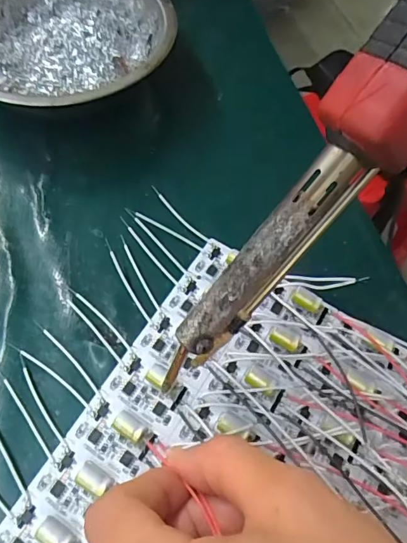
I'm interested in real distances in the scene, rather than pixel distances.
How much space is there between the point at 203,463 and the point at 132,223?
0.117 meters

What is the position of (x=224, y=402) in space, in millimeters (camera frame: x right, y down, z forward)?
(8, 55, 192)

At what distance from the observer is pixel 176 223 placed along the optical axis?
0.232 meters

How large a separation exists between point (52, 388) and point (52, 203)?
0.317 feet

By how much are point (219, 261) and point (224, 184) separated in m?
0.050

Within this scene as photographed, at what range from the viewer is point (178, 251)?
0.737 ft

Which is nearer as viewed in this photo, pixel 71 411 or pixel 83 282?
pixel 71 411

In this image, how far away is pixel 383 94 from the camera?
0.127 m

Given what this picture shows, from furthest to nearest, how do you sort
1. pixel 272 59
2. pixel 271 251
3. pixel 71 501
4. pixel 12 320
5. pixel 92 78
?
1. pixel 272 59
2. pixel 92 78
3. pixel 12 320
4. pixel 71 501
5. pixel 271 251

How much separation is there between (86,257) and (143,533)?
135 millimetres

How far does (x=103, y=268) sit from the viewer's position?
0.219 meters

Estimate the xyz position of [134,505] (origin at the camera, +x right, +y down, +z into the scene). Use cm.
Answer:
(-2.0, 6.8, 13.2)

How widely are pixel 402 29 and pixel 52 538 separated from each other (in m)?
0.198

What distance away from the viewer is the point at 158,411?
0.190 m

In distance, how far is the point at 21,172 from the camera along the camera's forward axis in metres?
0.240

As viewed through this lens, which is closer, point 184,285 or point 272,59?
point 184,285

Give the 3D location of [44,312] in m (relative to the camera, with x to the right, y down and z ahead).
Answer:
(-0.074, 0.019, 0.207)

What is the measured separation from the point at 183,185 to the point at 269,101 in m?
0.081

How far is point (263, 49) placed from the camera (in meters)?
0.294

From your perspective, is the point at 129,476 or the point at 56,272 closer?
the point at 129,476

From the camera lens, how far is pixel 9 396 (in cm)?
18.7

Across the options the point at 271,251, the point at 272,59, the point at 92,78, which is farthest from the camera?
the point at 272,59

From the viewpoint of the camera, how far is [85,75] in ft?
0.849
